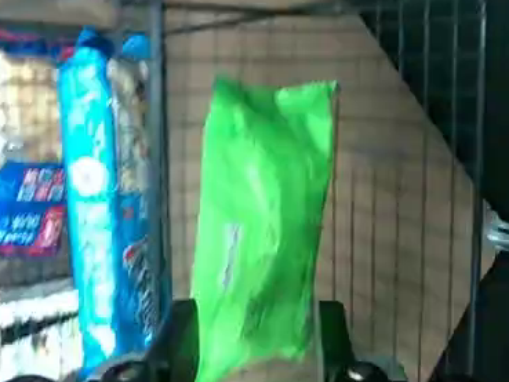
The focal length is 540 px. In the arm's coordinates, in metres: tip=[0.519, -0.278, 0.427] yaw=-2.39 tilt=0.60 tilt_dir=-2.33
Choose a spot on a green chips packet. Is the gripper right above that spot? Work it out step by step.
Green chips packet: at (262, 226)
Where the gripper would land: (191, 277)
Gap right in the picture ≈ 0.019 m
Gap up in the picture ≈ 0.020 m
Picture right, in the arm's axes = (cos(yaw), sin(yaw)) = (cos(-2.39), sin(-2.39)) = (-0.731, -0.683)
Picture up, in the arm's axes = (-sin(yaw), cos(yaw)) = (0.683, -0.731)
Move = gap right * picture right + gap up * picture up = 0.019 * (-0.731, -0.683) + 0.020 * (0.683, -0.731) = (0.000, -0.028) m
Target = tip + move = (0.519, -0.278) + (0.000, -0.028) = (0.519, -0.306) m
Distance to move = sqrt(0.000^2 + (-0.028)^2) = 0.028 m
Lined up (within 0.02 m)? 0.028 >= 0.02, so no
